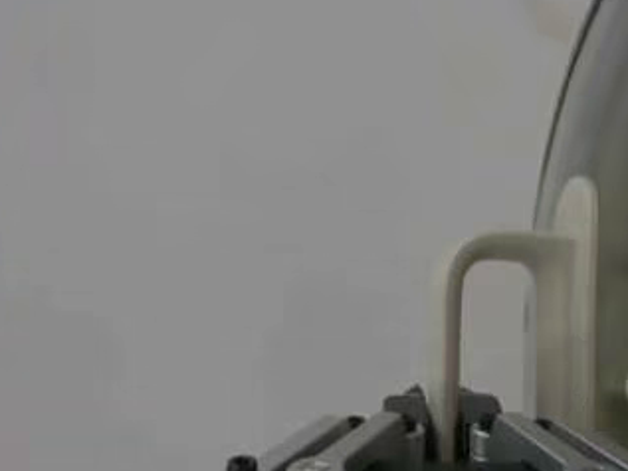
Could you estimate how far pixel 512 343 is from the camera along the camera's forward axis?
0.489m

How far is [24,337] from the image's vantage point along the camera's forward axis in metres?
0.494

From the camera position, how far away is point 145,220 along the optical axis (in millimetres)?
519

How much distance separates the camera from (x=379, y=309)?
19.51 inches

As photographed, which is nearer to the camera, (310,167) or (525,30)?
(310,167)

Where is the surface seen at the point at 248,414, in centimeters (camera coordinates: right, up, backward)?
(-4.5, -12.8, -47.5)

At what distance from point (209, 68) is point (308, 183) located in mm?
131

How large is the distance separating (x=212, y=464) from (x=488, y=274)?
24.7cm

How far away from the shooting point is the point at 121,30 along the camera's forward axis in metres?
0.572

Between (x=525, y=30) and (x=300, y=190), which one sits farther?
(x=525, y=30)

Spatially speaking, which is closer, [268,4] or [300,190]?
[300,190]

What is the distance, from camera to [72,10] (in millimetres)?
577

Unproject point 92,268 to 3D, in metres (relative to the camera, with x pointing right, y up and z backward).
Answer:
(-0.160, -0.024, -0.508)

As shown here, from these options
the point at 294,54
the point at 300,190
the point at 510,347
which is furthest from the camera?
the point at 294,54

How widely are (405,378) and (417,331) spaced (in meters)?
0.037

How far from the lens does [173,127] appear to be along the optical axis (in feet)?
1.784

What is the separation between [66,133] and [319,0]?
23.8cm

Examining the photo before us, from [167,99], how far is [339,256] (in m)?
0.191

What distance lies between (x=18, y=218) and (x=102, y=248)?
0.066m

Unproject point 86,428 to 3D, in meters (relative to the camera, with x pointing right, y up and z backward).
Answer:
(-0.154, -0.133, -0.475)

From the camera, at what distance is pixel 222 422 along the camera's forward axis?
474 mm

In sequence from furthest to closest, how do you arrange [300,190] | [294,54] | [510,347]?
[294,54] → [300,190] → [510,347]

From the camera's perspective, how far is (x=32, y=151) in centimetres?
53.8
